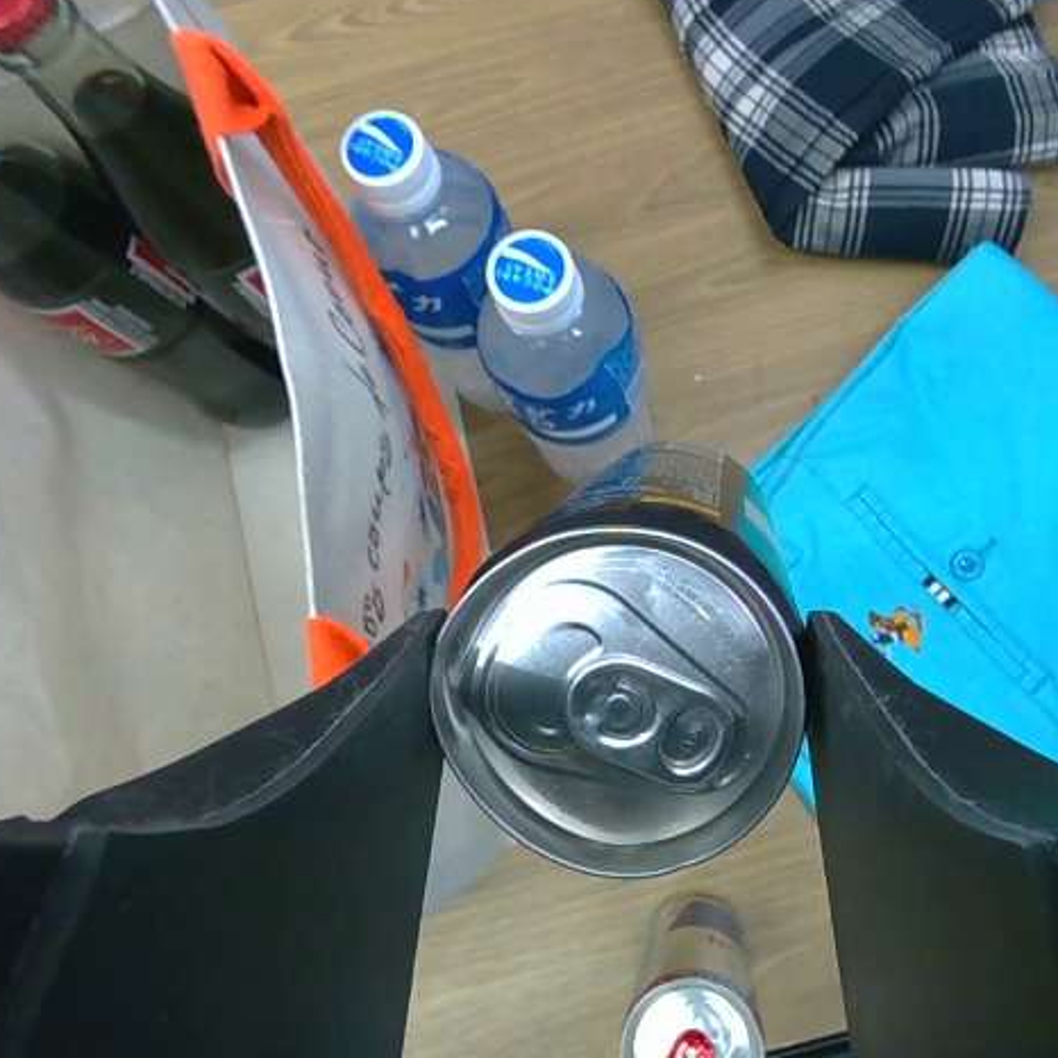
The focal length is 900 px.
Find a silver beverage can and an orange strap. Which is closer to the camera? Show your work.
Silver beverage can: at (620, 689), depth ~ 12.7 cm
Orange strap: at (237, 103), depth ~ 26.9 cm
Comparison: 12.7 < 26.9
Closer to the camera: silver beverage can
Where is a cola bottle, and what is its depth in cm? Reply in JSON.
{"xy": [130, 121], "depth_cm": 28.2}
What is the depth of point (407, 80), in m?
0.553
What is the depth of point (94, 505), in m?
0.395
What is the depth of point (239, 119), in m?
0.263
